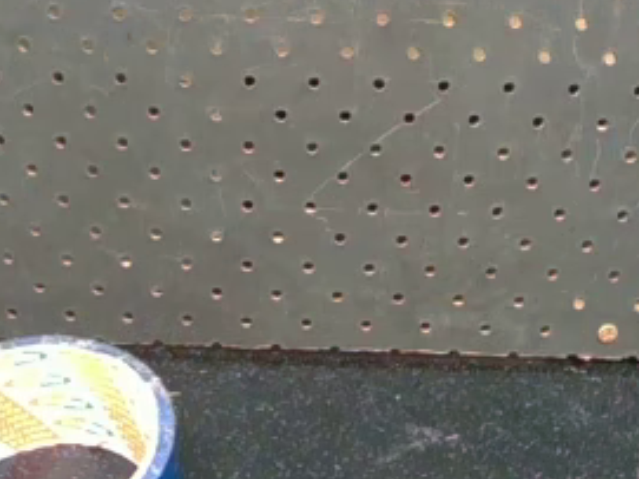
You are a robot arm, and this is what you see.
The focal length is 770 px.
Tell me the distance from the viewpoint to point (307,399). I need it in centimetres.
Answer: 31.8
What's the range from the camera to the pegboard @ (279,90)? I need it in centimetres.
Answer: 30.2
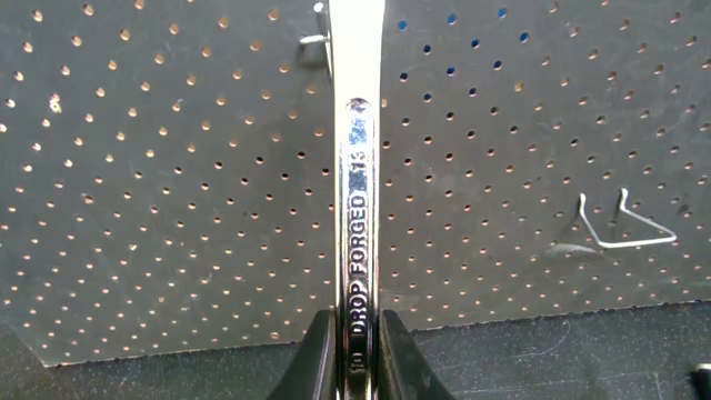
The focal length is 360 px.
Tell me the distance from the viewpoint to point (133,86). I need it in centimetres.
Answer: 19.6
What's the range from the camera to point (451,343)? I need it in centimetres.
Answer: 29.1
